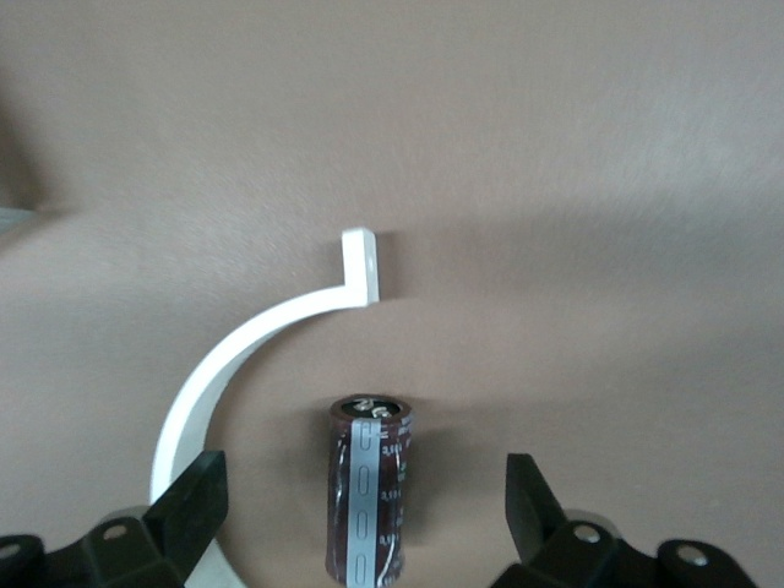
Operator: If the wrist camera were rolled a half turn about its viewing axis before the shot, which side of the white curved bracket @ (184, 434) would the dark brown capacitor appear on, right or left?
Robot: Left.
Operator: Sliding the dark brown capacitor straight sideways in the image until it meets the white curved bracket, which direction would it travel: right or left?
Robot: Left.
